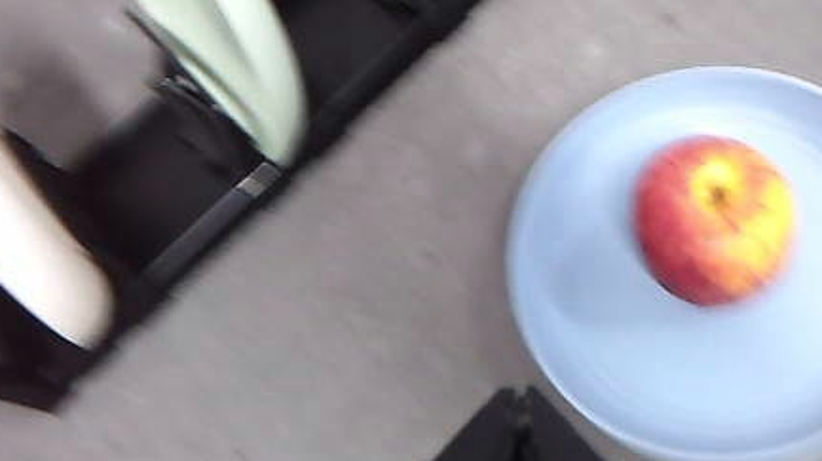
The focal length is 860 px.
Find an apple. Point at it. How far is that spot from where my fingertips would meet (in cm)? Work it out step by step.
Where the fingertips would meet: pixel (524, 449), depth ≈ 12.3 cm
Apple: pixel (712, 202), depth ≈ 40.6 cm
Ahead = object depth - fingertip depth = 40.6 - 12.3 = 28.3 cm
Right of the fingertips ≈ 9.1 cm
Down from the fingertips ≈ -4.9 cm
Straight-line distance = √(ahead² + right² + down²) = √(28.3² + 9.1² + (-4.9)²) = 30.1 cm
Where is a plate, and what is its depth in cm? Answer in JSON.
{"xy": [771, 382], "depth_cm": 40.5}
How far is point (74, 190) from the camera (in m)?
0.528
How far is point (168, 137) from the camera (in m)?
0.549
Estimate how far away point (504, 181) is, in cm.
48.4
